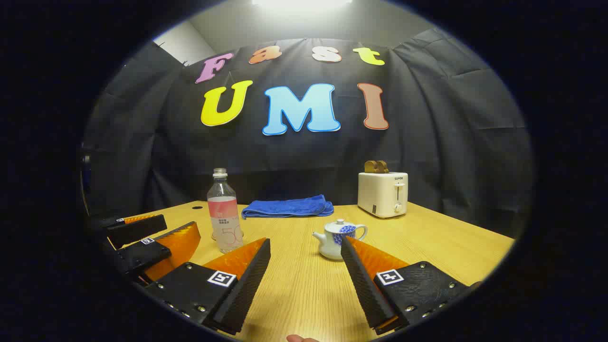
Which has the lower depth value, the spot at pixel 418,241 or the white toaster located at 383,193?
the spot at pixel 418,241

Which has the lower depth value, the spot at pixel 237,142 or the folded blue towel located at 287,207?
the folded blue towel located at 287,207

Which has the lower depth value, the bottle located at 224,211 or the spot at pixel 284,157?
the bottle located at 224,211

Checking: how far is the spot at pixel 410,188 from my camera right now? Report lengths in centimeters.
64.3 cm

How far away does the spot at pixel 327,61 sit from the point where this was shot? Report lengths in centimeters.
65.6 cm

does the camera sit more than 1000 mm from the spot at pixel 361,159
nope

